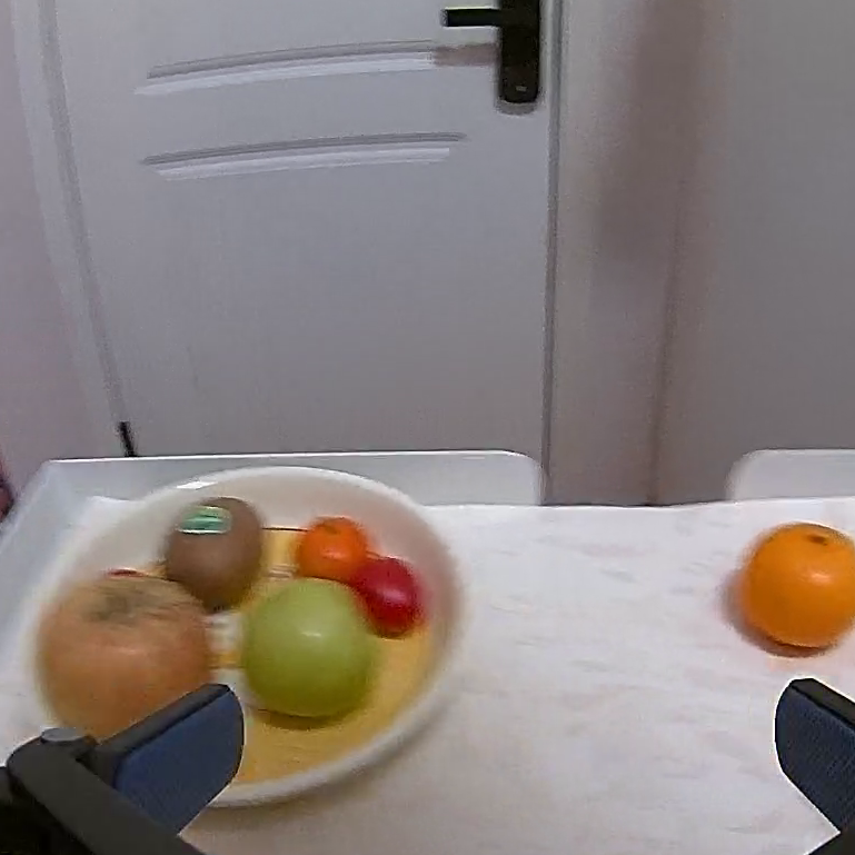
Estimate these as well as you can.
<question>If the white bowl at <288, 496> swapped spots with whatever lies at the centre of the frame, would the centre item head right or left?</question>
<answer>Left.</answer>
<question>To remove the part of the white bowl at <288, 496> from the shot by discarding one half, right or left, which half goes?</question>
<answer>Left.</answer>
